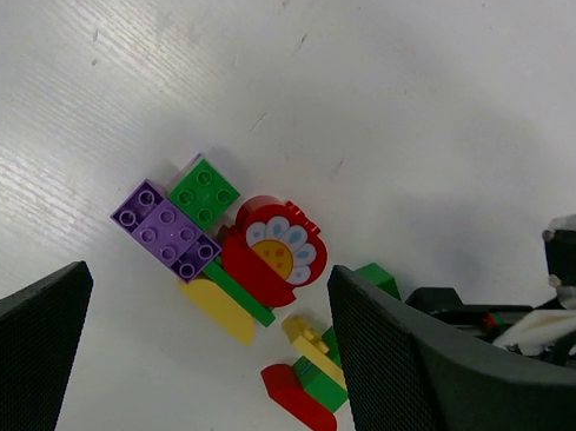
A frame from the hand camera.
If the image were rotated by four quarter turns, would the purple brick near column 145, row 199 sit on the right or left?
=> left
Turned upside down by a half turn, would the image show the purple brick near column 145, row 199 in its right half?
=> yes
